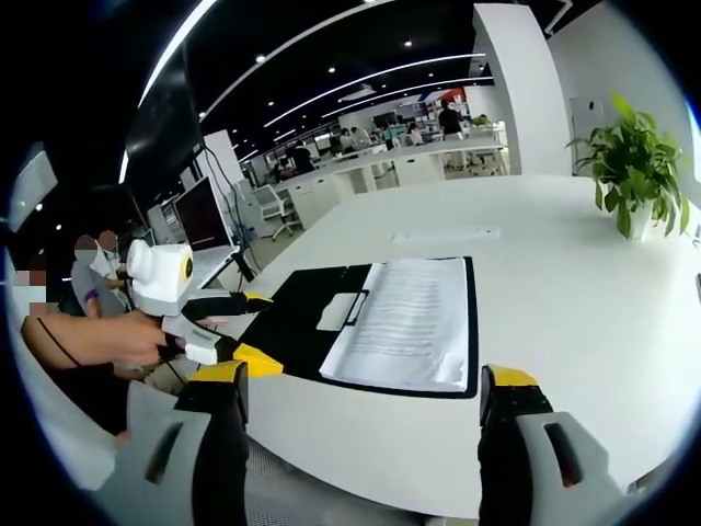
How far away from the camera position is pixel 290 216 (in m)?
3.45

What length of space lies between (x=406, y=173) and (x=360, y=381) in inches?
94.87

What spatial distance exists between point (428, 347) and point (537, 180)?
3.137 feet

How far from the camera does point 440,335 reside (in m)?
0.32

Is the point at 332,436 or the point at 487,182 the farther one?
the point at 487,182

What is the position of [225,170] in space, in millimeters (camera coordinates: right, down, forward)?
(-2654, -1923, 3699)

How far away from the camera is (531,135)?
174.5 cm

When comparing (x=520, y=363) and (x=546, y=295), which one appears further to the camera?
(x=546, y=295)

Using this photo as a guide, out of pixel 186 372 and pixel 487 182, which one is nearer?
pixel 186 372

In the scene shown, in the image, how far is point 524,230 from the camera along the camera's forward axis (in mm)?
483

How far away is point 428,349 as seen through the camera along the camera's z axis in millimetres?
303

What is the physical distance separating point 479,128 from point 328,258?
4.83 m

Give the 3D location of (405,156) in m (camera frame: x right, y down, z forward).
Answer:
(0.487, -1.193, 2.231)

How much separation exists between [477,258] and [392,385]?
12.95 inches

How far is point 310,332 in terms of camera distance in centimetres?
42.7

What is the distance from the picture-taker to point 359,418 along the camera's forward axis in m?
0.26

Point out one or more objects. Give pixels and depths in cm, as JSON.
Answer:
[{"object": "folder", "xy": [296, 307], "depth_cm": 51.4}]

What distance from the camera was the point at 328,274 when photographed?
1.956 ft
